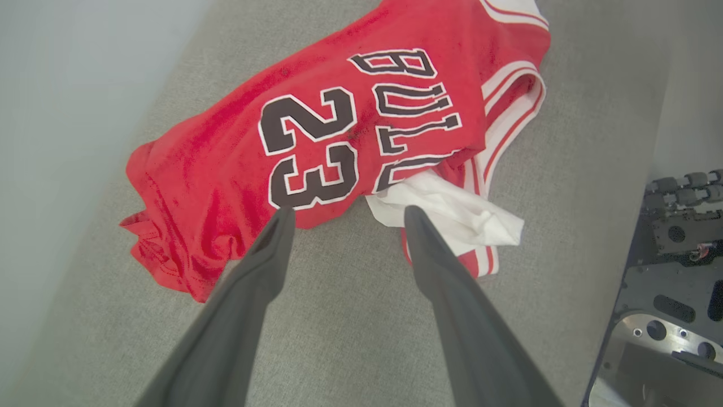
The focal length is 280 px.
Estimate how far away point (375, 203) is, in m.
0.22
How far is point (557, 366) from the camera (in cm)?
20.6
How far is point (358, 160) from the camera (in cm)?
20.6
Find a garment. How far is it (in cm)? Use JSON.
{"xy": [370, 108], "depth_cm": 20.8}
